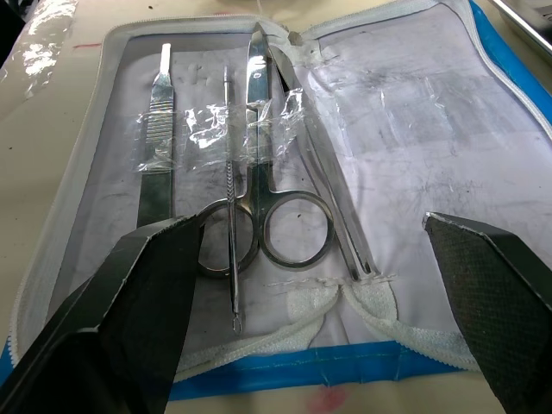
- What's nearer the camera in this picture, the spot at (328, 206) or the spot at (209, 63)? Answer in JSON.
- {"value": "spot at (328, 206)"}
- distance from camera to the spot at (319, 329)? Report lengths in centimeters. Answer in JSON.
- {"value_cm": 8.7}
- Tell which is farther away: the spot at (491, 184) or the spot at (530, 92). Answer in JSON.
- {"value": "spot at (530, 92)"}
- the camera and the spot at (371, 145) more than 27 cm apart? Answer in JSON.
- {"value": false}
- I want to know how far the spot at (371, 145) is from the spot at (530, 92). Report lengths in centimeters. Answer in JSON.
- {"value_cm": 7.2}
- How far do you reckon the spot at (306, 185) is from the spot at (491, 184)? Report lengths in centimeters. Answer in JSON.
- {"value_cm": 5.9}
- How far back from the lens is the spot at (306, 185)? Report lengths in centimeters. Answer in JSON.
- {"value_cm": 11.0}
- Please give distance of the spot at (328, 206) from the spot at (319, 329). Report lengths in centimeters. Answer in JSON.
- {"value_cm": 3.7}
